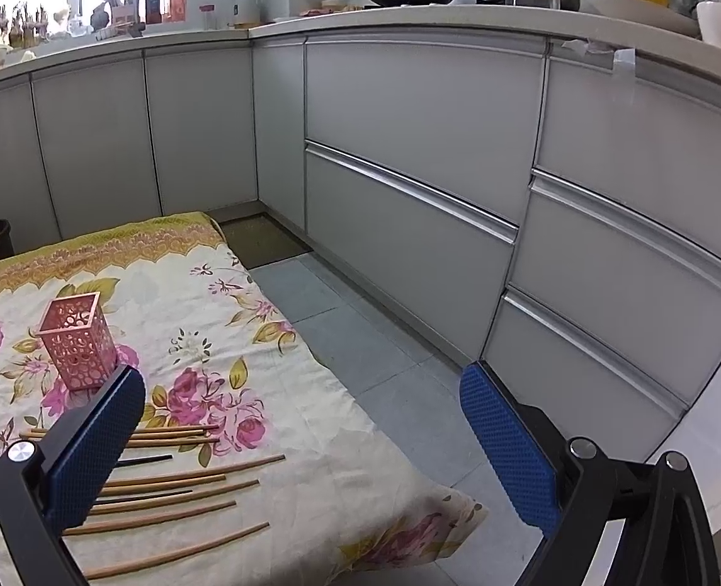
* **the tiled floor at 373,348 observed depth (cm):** 98
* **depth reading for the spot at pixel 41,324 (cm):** 34
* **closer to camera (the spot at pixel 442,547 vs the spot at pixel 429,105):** spot at pixel 442,547
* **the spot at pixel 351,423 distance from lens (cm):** 41
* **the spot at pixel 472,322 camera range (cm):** 80
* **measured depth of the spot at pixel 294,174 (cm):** 122
